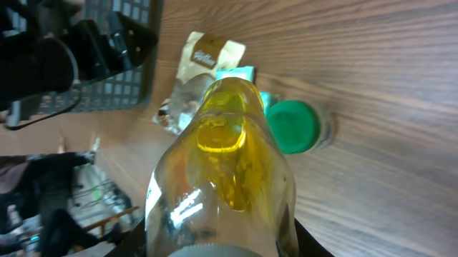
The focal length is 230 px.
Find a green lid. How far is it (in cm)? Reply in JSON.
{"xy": [293, 118], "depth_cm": 27.4}
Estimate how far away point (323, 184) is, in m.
0.331
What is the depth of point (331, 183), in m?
0.323
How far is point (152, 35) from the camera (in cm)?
32.6
